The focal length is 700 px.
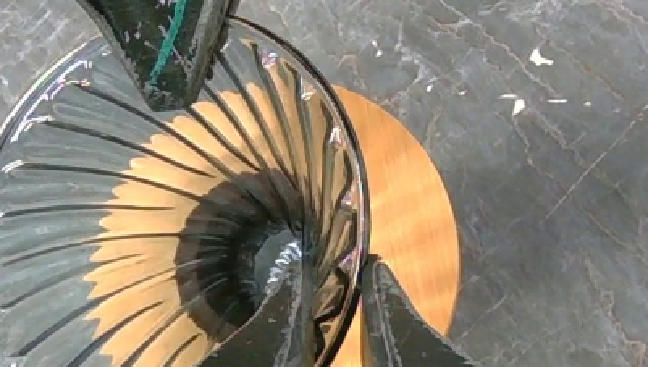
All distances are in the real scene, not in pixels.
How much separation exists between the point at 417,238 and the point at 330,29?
17.3cm

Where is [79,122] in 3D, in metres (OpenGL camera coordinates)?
(-0.066, 0.017, -0.192)

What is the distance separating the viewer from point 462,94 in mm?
326

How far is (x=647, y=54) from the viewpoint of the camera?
0.308 meters

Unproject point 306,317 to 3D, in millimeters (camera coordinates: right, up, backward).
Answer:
(-3, -21, -110)

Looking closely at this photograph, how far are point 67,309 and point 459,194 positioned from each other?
18.3 cm

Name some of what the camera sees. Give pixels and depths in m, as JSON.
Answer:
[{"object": "dripper", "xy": [86, 210], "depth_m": 0.199}]

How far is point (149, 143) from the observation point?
8.15 inches

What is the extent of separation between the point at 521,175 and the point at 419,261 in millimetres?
122

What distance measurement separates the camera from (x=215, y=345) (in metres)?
0.214

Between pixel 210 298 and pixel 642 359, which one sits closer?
pixel 210 298

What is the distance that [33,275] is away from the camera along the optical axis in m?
0.186

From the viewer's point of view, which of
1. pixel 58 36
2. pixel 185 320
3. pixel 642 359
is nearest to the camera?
pixel 185 320

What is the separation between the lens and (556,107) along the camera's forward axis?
313mm

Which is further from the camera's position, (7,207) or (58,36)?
(58,36)

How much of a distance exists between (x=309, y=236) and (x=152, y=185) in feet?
0.165

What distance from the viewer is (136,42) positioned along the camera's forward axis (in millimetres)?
167

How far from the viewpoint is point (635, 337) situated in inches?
11.07
